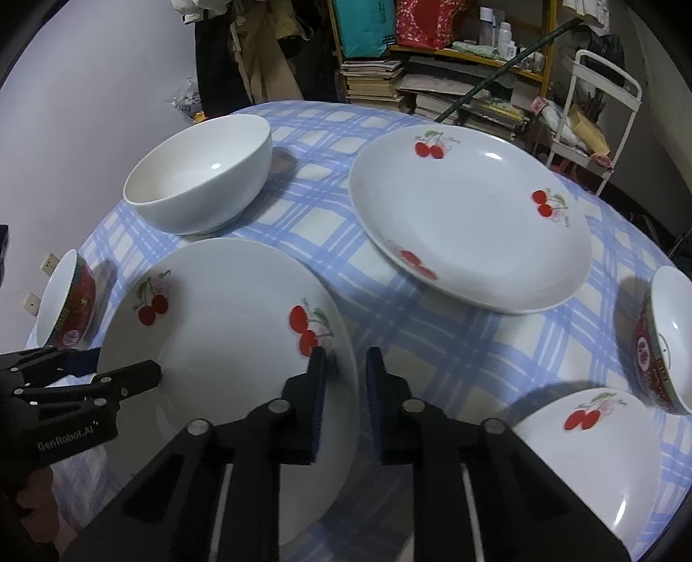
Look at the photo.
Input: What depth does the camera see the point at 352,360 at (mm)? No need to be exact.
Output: 111
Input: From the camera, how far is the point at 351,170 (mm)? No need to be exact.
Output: 169
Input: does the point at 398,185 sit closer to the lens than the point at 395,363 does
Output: no
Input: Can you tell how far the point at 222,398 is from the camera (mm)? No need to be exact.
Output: 135
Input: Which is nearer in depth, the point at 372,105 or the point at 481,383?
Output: point at 481,383
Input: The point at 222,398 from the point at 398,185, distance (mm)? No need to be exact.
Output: 194
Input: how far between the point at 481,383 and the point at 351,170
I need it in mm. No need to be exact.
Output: 153
